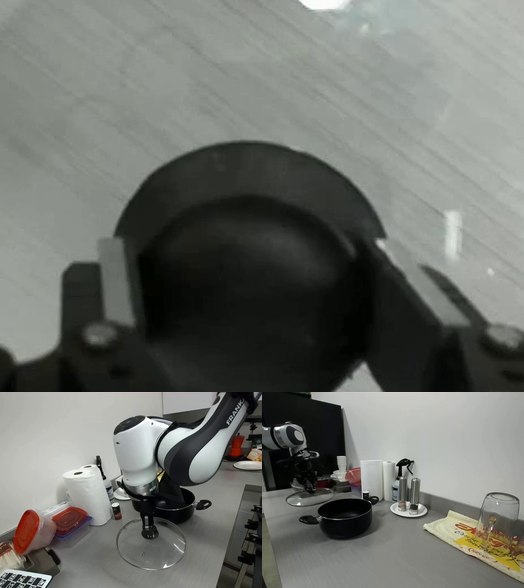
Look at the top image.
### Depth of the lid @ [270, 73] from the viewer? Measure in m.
0.308 metres.

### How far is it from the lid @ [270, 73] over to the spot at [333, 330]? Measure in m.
0.158 metres.

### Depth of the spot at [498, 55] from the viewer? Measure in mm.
309 millimetres.

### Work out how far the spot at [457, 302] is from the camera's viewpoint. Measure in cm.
15.2 centimetres.

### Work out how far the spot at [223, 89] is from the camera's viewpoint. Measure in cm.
30.8 centimetres.

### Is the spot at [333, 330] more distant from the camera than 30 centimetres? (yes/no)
No.

